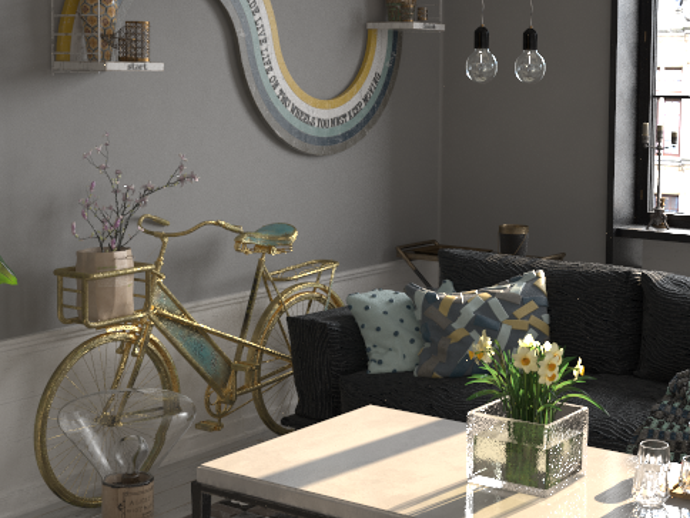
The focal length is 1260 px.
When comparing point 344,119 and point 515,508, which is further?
point 344,119

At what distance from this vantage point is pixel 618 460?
323 cm

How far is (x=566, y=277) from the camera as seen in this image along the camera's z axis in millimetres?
4657

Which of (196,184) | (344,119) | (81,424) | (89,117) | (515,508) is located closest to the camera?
(515,508)

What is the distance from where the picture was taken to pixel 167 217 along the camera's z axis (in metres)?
4.84

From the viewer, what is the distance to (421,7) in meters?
5.58

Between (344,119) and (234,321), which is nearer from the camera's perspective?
(234,321)

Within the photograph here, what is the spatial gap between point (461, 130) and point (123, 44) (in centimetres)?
230

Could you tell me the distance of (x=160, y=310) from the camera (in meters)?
4.58

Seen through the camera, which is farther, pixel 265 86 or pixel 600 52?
pixel 600 52

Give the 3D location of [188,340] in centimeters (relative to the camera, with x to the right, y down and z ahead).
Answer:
(-56, 29, 472)

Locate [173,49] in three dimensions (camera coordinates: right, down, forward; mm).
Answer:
(-641, -788, 4772)

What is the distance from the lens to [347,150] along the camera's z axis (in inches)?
223

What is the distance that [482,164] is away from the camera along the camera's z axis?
609 centimetres

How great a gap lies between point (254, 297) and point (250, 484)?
6.12 ft

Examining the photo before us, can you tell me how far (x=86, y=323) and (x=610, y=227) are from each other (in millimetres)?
2498

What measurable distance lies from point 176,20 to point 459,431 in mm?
2089

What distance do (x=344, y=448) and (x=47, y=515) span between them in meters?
1.48

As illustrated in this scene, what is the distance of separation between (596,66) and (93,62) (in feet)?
8.01

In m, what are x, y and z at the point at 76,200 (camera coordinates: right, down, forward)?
(-0.93, -0.21, 4.50)

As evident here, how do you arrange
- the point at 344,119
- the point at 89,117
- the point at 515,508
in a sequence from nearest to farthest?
the point at 515,508 < the point at 89,117 < the point at 344,119

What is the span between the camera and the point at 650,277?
4.47 meters

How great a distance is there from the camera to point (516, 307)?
4.57 meters
